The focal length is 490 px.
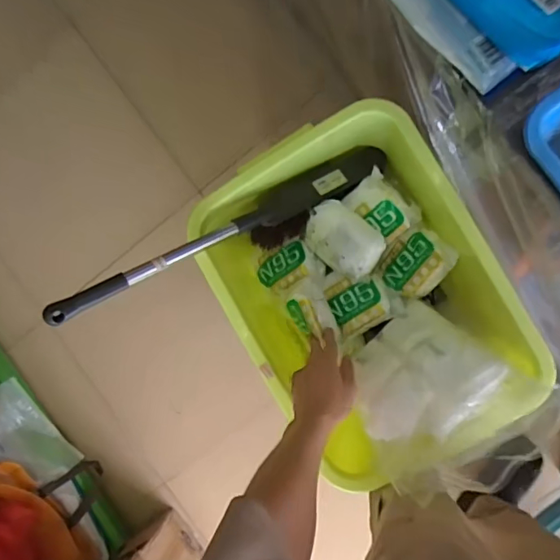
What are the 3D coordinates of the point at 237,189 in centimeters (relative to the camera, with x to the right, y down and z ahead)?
(-6.4, -13.5, 72.9)

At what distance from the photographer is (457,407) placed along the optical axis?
2.174 ft

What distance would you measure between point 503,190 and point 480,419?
0.329m

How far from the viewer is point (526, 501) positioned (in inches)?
46.71

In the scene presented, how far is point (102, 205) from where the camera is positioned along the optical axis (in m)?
1.820

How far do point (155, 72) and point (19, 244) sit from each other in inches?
28.61

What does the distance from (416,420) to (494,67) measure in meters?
0.454

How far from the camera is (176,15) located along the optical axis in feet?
4.593

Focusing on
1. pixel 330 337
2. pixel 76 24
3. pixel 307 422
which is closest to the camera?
pixel 307 422

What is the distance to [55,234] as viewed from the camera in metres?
1.734

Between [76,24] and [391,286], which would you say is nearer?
[391,286]

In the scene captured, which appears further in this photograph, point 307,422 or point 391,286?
point 391,286

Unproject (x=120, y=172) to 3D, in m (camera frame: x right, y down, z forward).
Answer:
(-0.600, -0.402, 1.838)

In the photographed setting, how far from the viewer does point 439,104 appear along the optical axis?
0.611m

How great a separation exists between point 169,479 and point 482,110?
1351 mm

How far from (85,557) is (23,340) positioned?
67.7 cm

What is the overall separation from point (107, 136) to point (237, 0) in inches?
29.02

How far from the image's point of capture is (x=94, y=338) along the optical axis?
4.950 ft

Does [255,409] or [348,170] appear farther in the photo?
[255,409]

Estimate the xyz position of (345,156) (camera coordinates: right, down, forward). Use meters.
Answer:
(0.114, -0.214, 0.851)

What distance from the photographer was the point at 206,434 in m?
1.502

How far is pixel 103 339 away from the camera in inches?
59.29

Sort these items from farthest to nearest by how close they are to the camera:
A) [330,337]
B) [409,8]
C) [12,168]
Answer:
[12,168] → [330,337] → [409,8]
